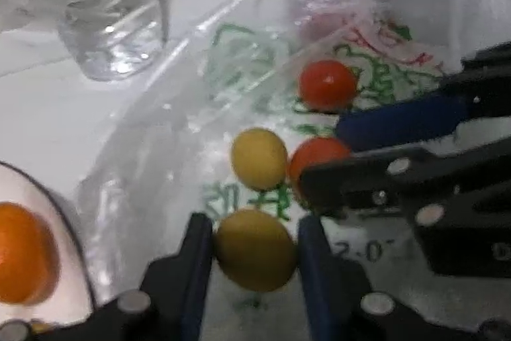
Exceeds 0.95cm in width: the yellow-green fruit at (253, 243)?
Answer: Yes
